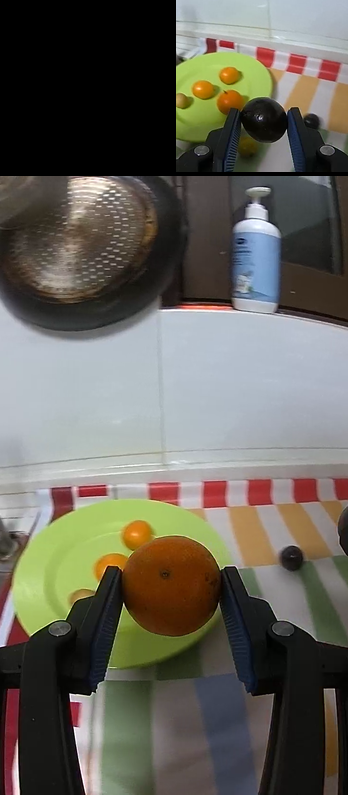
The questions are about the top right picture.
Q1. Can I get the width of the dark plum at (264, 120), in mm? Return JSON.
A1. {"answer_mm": 27}

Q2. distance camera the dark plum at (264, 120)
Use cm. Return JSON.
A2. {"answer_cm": 11.1}

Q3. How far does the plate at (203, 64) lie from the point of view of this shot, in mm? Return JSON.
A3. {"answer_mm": 400}

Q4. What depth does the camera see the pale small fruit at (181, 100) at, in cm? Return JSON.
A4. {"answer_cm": 30.2}

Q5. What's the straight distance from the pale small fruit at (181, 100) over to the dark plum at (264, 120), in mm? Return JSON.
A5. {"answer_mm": 237}

